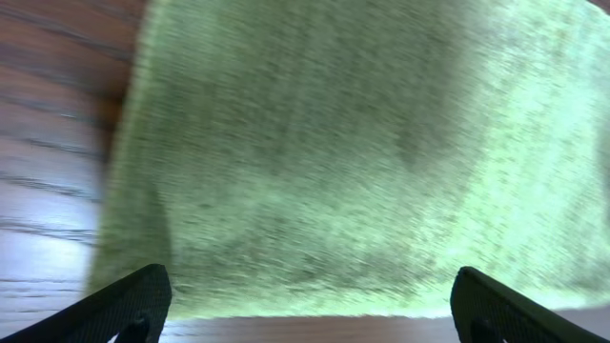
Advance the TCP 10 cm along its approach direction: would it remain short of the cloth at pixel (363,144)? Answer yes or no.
no
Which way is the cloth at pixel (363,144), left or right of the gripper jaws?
right
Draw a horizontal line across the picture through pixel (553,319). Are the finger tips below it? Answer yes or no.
no
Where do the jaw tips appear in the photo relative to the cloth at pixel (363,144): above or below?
below
